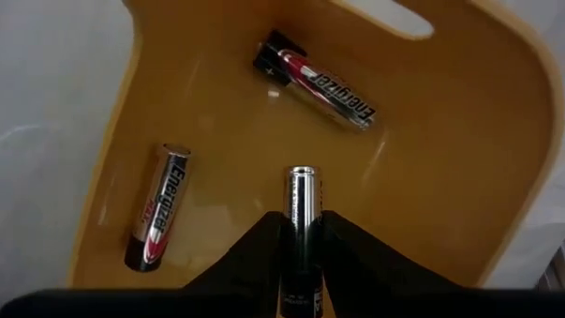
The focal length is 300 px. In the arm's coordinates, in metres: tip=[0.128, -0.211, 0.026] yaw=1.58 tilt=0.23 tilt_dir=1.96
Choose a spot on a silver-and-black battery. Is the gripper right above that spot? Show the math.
Silver-and-black battery: pixel (302, 203)
Going straight down, the gripper lands at: (297, 224)
Offset right in the image: about -0.003 m
Offset up in the image: about 0.013 m
Image right, in the arm's axes = (cos(yaw), sin(yaw)) = (cos(1.58), sin(1.58)) = (-0.009, 1.000)
Image up, in the arm's axes = (-sin(yaw), cos(yaw)) = (-1.000, -0.009)
Move = offset right * image right + offset up * image up = -0.003 * (-0.009, 1.000) + 0.013 * (-1.000, -0.009) = (-0.013, -0.003) m
Goal = tip + move = (0.128, -0.211) + (-0.013, -0.003) = (0.115, -0.214) m
Distance to move = sqrt((-0.013)^2 + (-0.003)^2) = 0.013 m
Lined up (within 0.02 m)? 0.013 < 0.02, so yes
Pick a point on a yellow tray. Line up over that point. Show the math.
Yellow tray: pixel (493, 160)
Going straight down, the gripper lands at: (297, 224)
Offset right in the image: about 0.051 m
Offset up in the image: about 0.027 m
Image right, in the arm's axes = (cos(yaw), sin(yaw)) = (cos(1.58), sin(1.58)) = (-0.009, 1.000)
Image up, in the arm's axes = (-sin(yaw), cos(yaw)) = (-1.000, -0.009)
Move = offset right * image right + offset up * image up = 0.051 * (-0.009, 1.000) + 0.027 * (-1.000, -0.009) = (-0.027, 0.051) m
Goal = tip + move = (0.128, -0.211) + (-0.027, 0.051) = (0.101, -0.160) m
Distance to move = sqrt((-0.027)^2 + 0.051^2) = 0.058 m
Lined up before the move (within 0.02 m)? 0.058 >= 0.02, so no
